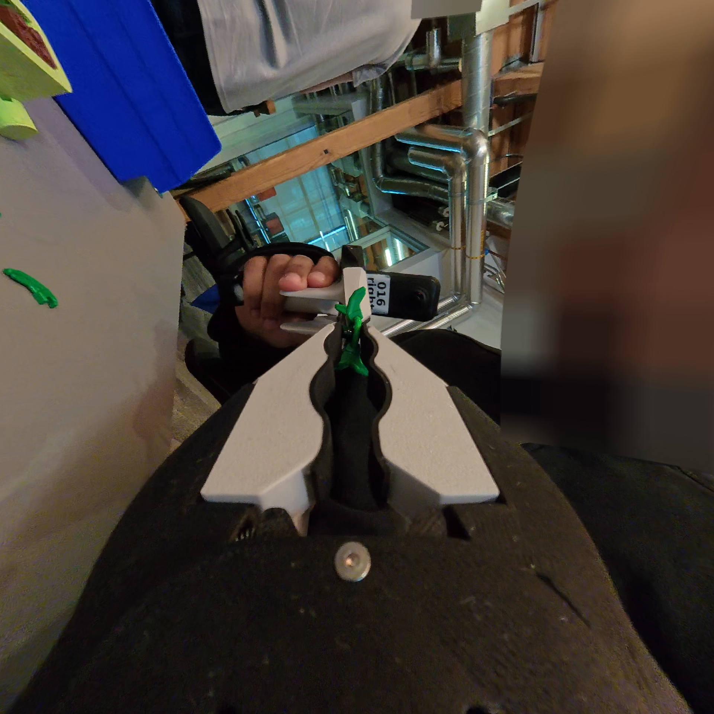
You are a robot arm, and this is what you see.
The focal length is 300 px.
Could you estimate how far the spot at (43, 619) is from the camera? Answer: about 7.9 centimeters
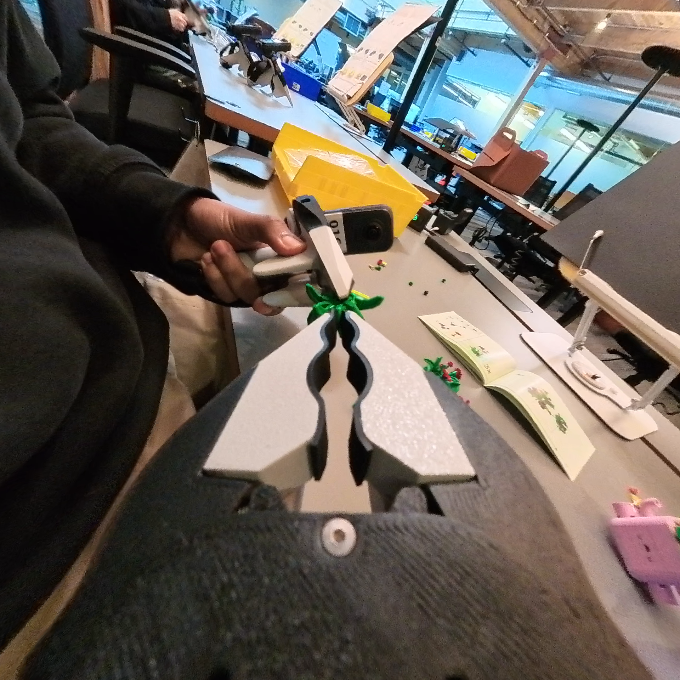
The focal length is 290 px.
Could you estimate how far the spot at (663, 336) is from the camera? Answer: about 36.6 centimeters
